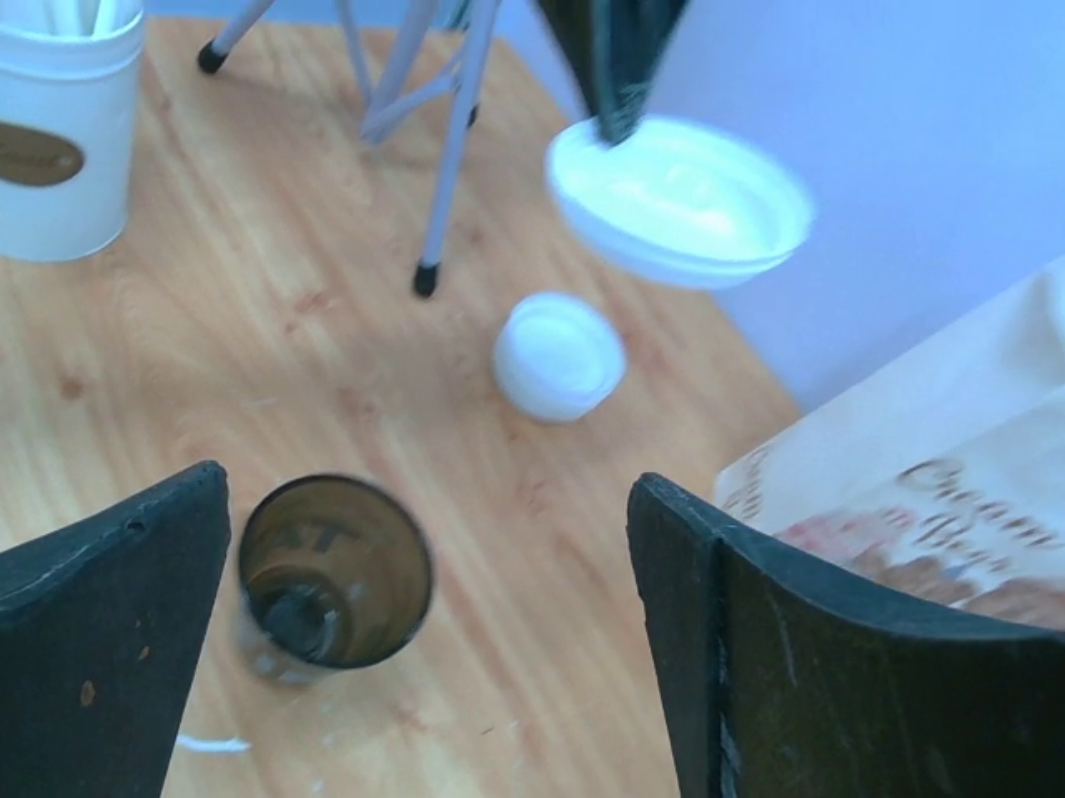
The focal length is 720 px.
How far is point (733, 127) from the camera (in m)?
0.68
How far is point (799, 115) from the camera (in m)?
0.63
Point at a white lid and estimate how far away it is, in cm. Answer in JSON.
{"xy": [681, 192], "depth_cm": 26.7}
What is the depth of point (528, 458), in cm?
51.4
